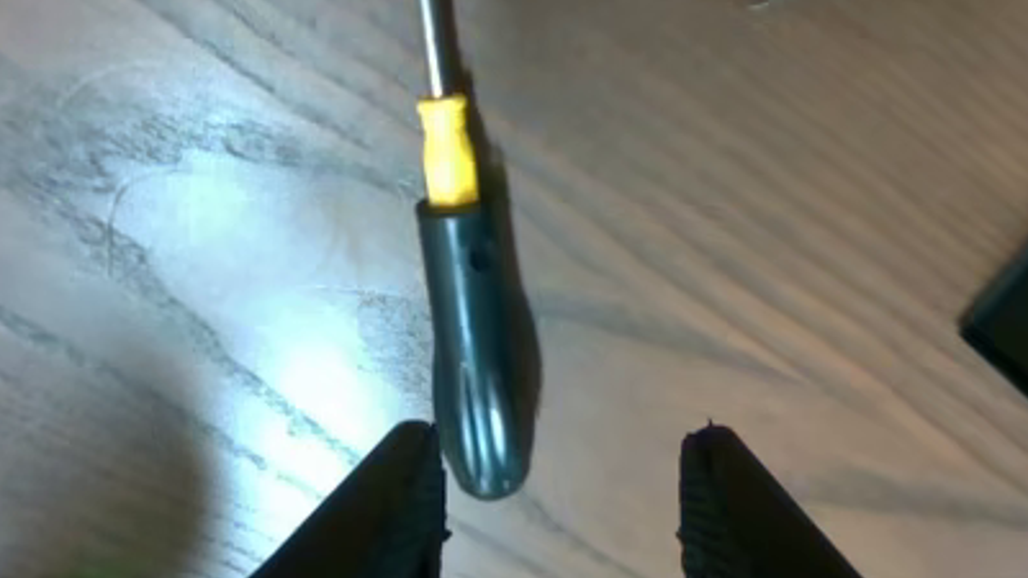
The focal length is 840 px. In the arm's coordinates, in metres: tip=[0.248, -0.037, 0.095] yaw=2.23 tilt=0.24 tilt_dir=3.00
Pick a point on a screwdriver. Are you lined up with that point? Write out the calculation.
Screwdriver: at (469, 278)
Spot straight below the gripper: (492, 208)
Error right in the picture: about -0.006 m
Error up in the picture: about -0.014 m
Picture right, in the arm's axes = (cos(yaw), sin(yaw)) = (cos(2.23), sin(2.23)) = (-0.612, 0.790)
Picture up, in the arm's axes = (-sin(yaw), cos(yaw)) = (-0.790, -0.612)
Move = error right * picture right + error up * picture up = -0.006 * (-0.612, 0.790) + (-0.014) * (-0.790, -0.612) = (0.015, 0.004) m
New position = tip + move = (0.248, -0.037) + (0.015, 0.004) = (0.263, -0.033) m
Length of the move = sqrt(0.015^2 + 0.004^2) = 0.016 m
Lined up (within 0.02 m)? 0.016 < 0.02, so yes
